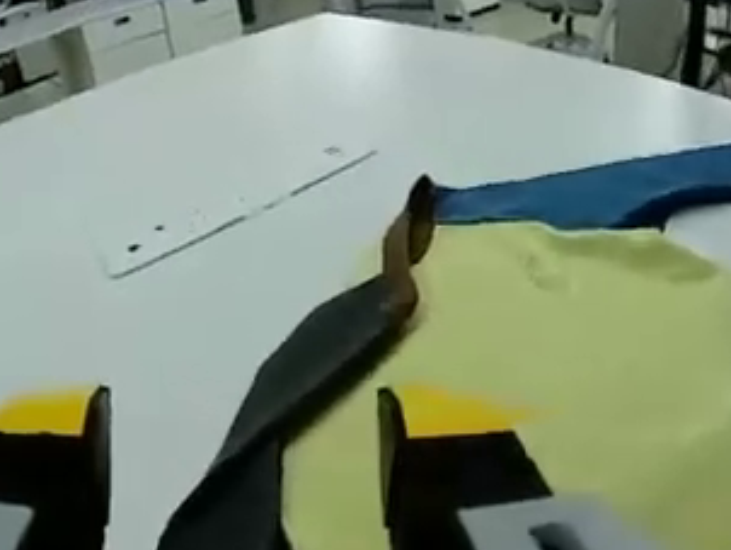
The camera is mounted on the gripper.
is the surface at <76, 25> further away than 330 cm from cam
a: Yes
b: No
b
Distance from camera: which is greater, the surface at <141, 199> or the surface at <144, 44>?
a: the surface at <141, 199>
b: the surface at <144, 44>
b
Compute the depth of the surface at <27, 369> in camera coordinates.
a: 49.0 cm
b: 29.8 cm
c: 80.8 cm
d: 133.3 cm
b
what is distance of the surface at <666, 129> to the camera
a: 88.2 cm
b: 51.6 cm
b
